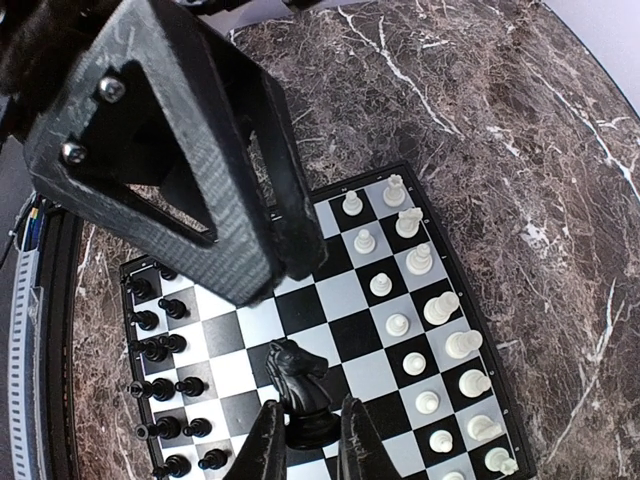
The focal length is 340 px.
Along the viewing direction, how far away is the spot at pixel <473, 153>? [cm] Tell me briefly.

About 29.6 cm.

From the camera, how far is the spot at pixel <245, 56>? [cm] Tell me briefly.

11.1 cm from the camera.

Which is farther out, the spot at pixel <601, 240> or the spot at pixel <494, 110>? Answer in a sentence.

The spot at pixel <494, 110> is more distant.

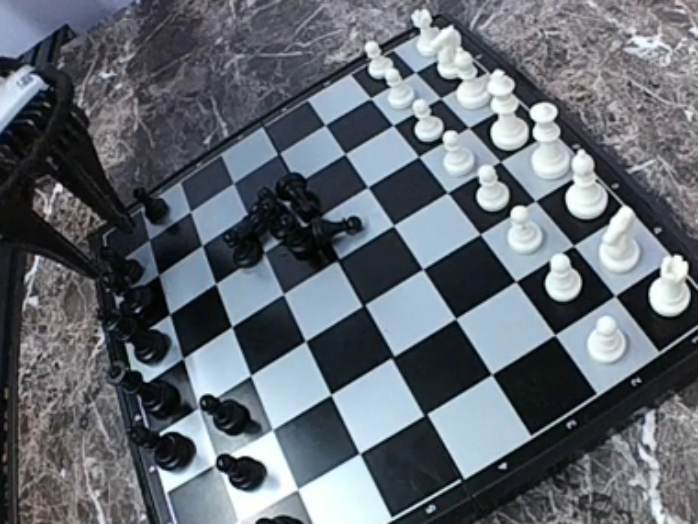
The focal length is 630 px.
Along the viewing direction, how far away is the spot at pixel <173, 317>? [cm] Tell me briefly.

About 33.6 cm.

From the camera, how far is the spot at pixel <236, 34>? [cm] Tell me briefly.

50.5 cm from the camera.

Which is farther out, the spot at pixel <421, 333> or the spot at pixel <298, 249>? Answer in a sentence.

The spot at pixel <298, 249> is more distant.

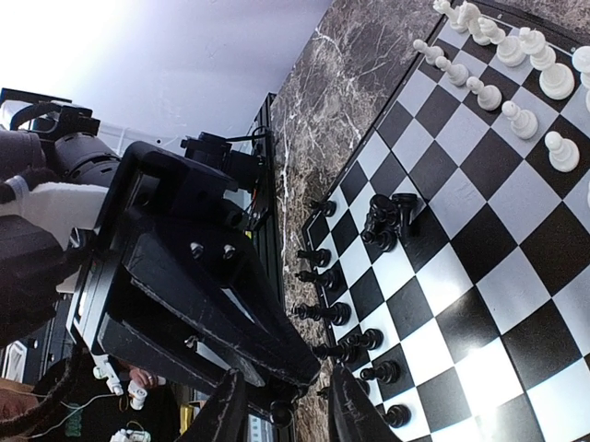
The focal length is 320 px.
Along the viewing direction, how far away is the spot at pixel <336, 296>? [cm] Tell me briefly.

About 25.8 cm.

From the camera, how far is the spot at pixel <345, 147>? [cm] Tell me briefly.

32.8 cm from the camera.

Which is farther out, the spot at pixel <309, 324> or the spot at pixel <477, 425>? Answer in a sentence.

The spot at pixel <309, 324> is more distant.

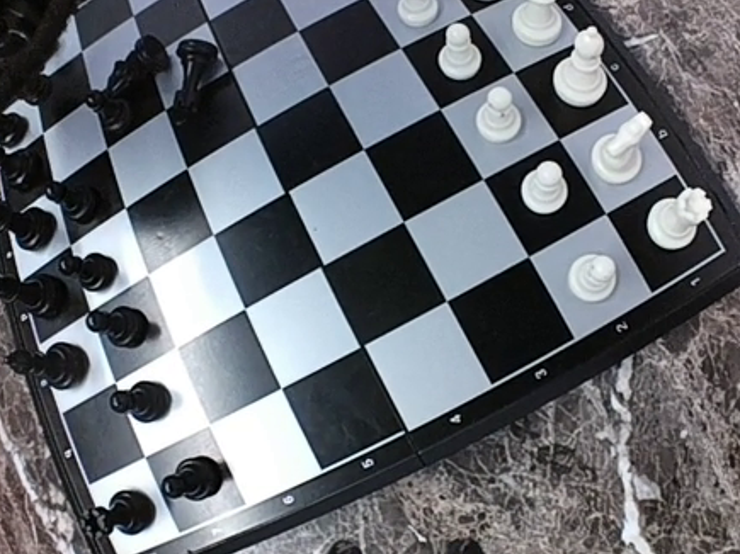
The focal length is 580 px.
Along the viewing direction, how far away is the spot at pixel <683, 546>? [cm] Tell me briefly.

About 17.8 cm.

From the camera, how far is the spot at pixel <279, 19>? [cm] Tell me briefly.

22.8 cm from the camera.

